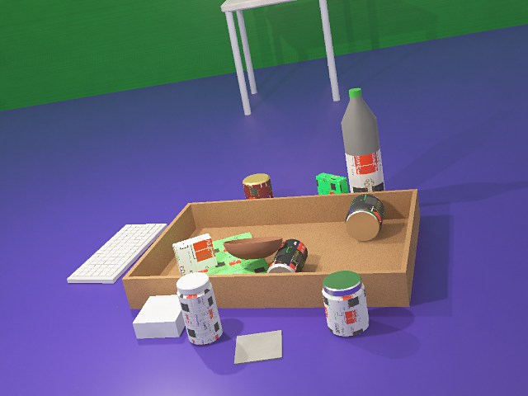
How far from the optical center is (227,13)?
2.68m

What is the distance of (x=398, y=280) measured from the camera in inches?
49.45

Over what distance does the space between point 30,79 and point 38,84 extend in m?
0.05

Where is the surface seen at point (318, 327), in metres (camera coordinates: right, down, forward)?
(0.104, 0.246, 1.260)

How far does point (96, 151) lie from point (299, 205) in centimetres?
130.8

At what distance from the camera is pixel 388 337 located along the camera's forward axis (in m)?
1.20

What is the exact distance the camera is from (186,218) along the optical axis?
68.31 inches

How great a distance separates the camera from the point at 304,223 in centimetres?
169.9

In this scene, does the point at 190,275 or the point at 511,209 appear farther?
the point at 511,209

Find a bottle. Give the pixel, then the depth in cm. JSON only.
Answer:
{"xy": [362, 146], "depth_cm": 163.6}

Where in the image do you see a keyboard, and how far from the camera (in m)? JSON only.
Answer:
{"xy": [117, 254], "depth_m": 1.693}

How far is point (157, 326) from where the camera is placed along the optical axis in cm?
131.4

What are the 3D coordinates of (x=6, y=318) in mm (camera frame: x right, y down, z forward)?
(-587, 275, 1515)

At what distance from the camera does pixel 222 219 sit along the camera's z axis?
69.33 inches

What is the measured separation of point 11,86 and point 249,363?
3183mm

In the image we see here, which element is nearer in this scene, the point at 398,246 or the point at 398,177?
the point at 398,246

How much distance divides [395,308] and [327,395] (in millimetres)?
272

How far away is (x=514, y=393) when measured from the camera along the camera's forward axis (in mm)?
1007
